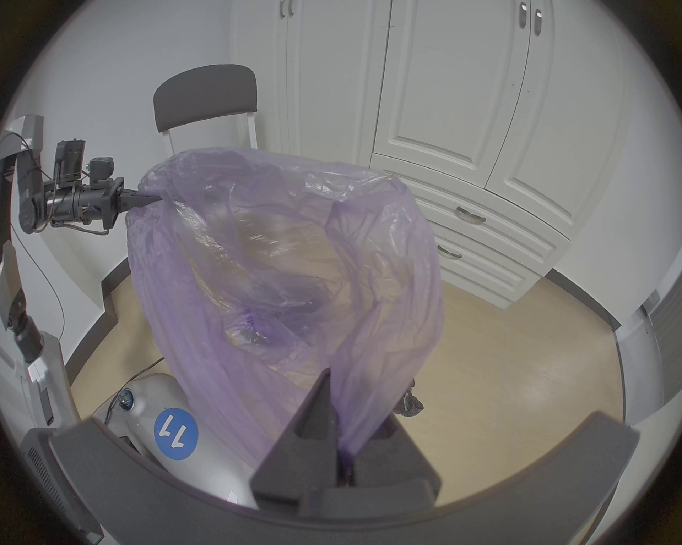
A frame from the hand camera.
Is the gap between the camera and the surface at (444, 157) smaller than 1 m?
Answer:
yep
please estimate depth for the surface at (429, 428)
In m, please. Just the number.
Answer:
0.41
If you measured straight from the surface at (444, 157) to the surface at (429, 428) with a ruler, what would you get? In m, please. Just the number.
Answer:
0.83
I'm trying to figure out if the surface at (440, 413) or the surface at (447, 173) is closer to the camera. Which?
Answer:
surface at (440, 413)
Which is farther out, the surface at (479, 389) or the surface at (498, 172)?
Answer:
surface at (479, 389)
